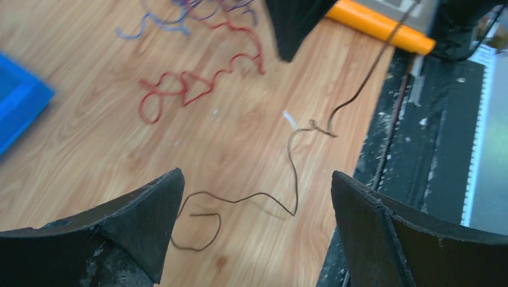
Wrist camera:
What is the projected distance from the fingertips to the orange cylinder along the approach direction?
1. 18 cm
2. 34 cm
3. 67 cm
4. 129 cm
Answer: 2
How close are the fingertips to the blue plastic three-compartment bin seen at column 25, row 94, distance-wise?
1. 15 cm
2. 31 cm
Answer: 2
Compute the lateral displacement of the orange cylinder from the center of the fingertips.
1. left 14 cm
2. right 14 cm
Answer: 2
